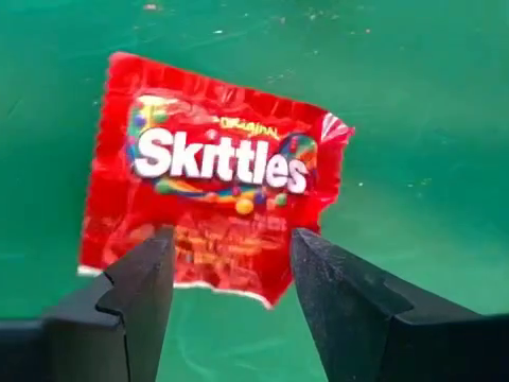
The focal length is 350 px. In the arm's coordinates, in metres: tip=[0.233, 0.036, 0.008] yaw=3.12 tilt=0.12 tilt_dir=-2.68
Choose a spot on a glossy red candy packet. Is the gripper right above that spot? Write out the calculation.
Glossy red candy packet: pixel (216, 166)
Going straight down, the gripper lands at: (239, 239)
Gap right in the image ~ -0.008 m
Gap up in the image ~ 0.026 m
Image right, in the arm's axes = (cos(yaw), sin(yaw)) = (cos(3.12), sin(3.12)) = (-1.000, 0.022)
Image up, in the arm's axes = (-sin(yaw), cos(yaw)) = (-0.022, -1.000)
Move = gap right * image right + gap up * image up = -0.008 * (-1.000, 0.022) + 0.026 * (-0.022, -1.000) = (0.007, -0.026) m
New position = tip + move = (0.233, 0.036) + (0.007, -0.026) = (0.240, 0.010) m
Length of the move = sqrt(0.007**2 + (-0.026)**2) = 0.027 m
Lined up (within 0.02 m)? 0.027 >= 0.02, so no
